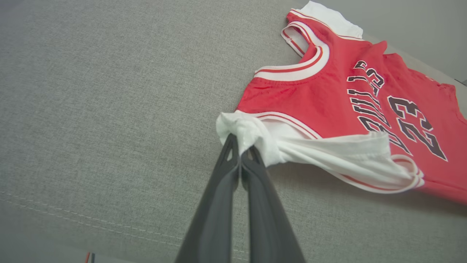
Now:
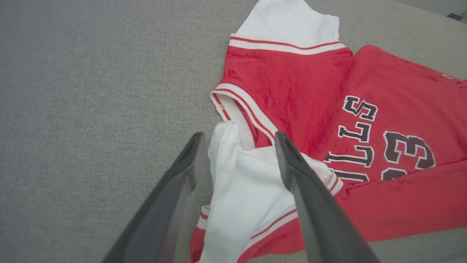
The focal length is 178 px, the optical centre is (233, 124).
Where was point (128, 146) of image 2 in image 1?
[176, 96]
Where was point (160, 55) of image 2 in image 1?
[216, 38]
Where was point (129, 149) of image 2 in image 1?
[176, 99]
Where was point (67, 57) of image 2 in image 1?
[138, 19]
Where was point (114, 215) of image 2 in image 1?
[149, 151]
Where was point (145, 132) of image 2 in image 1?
[193, 89]
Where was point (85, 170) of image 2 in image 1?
[133, 106]
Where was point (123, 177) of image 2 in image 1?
[166, 120]
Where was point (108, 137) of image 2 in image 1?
[161, 85]
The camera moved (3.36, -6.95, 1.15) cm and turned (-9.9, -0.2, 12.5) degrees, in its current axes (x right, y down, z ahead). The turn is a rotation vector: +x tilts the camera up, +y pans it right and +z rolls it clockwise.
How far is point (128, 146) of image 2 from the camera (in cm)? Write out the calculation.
Match in image 1: (176, 96)
Lens distortion: small
Without the rotation = (176, 96) rotated by (9.9, 0.2, -12.5) degrees = (166, 77)
Shift in y = 77 - 146 = -69 px
Pixels from centre = 77 - 124 = -47 px
Depth = (focal length · move down - pixels from centre · move ahead) / shift = (178 · (-6.95) - (-47) · 1.15) / (-69) = (-1237.1 - (-54.05)) / (-69) = -1183.05 / (-69) = 17.1 cm
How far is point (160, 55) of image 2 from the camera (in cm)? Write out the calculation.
Match in image 1: (216, 38)
Lens distortion: small
Without the rotation = (216, 38) rotated by (9.9, 0.2, -12.5) degrees = (191, 3)
Shift in y = 3 - 55 = -52 px
Pixels from centre = 3 - 124 = -121 px
Depth = (focal length · move down - pixels from centre · move ahead) / shift = (178 · (-6.95) - (-121) · 1.15) / (-52) = (-1237.1 - (-139.15)) / (-52) = -1097.95 / (-52) = 21.1 cm
